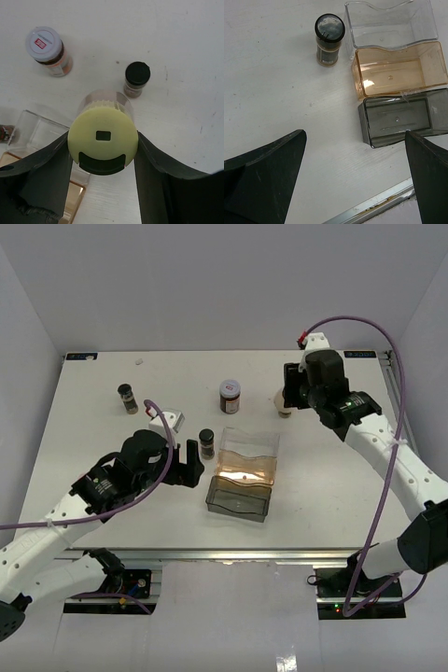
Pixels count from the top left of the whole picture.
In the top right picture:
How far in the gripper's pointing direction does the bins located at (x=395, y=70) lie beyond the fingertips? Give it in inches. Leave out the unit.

8.9

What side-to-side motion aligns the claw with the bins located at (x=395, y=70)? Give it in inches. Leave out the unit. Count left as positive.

-2.9

